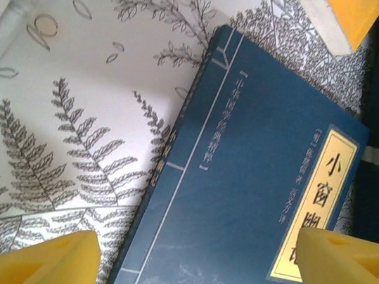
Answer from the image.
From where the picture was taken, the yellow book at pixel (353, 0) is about 0.144 metres away.
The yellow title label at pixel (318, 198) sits 0.162 metres from the camera.
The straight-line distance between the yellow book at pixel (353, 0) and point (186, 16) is 0.095 metres.
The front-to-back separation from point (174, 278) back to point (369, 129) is 0.047 metres.
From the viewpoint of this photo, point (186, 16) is 0.119 metres away.
